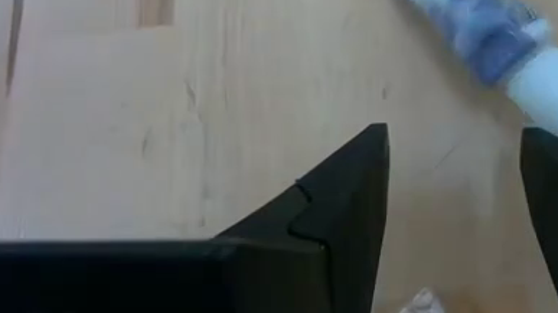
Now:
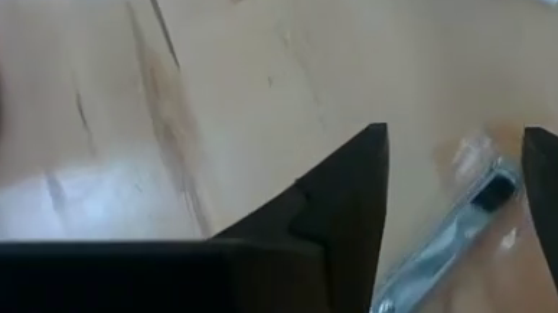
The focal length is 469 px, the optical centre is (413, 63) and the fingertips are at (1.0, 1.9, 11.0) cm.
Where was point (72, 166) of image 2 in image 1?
out of view
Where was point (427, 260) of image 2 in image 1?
out of view
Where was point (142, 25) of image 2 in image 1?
out of view
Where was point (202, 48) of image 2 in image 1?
[59, 71]
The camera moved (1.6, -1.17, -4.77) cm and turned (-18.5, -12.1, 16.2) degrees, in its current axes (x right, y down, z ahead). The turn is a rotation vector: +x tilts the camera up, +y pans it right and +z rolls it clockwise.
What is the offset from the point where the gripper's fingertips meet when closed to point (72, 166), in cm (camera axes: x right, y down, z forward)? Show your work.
Match in image 1: out of view, so can't triangulate
Depth ~ 20.7 cm
Right of the camera ~ -15.3 cm
Down from the camera ~ 4.6 cm
From the fingertips = (right, down, depth) - fingertips = (-15.3, 4.6, 20.7) - (1.0, 1.9, 11.0) = (-16.3, 2.7, 9.7) cm
If I closed now, would that point be between the fingertips? no
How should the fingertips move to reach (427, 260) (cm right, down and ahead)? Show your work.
Match in image 1: out of view, so can't triangulate
Depth ~ 16.6 cm
Right of the camera = (x - centre x) * depth / focal length = (427 - 413) * 16.6 / 469 = 0.5 cm
Down from the camera = (y - centre y) * depth / focal length = (260 - 63) * 16.6 / 469 = 7.0 cm
From the fingertips = (right, down, depth) - fingertips = (0.5, 7.0, 16.6) - (1.0, 1.9, 11.0) = (-0.5, 5.1, 5.6) cm
If I closed now, would that point be between the fingertips? no
